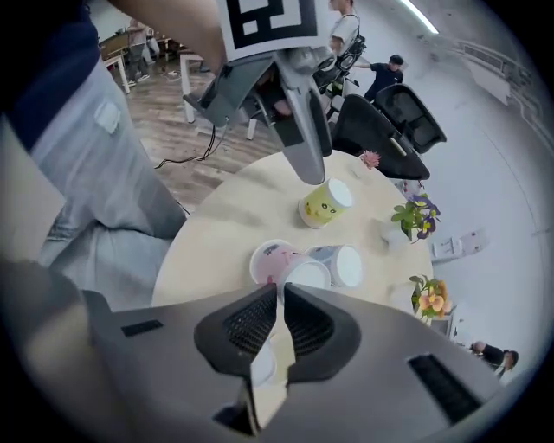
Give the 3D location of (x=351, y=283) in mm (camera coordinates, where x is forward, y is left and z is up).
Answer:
(137, -84, -76)

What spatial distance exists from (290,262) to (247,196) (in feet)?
0.490

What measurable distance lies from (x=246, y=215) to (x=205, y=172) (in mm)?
1070

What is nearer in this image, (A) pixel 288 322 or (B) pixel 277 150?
(A) pixel 288 322

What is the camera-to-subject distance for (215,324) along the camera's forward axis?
0.162 ft

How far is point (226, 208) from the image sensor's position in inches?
7.98

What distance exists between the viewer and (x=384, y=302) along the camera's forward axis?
9.49 inches

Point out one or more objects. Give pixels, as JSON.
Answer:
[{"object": "pink cup", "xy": [276, 260]}]

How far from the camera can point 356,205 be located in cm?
30.8

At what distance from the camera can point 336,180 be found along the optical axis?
193 millimetres

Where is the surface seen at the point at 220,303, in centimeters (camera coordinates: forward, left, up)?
(6.9, 3.8, -5.2)

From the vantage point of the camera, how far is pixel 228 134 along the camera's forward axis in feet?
3.999

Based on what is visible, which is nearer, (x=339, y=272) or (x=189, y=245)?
(x=339, y=272)

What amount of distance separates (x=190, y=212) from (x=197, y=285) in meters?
0.929

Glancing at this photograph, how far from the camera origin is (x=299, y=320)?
0.271ft

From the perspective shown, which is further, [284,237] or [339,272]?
[284,237]

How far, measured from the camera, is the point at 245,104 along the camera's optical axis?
0.098 m

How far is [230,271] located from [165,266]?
96mm
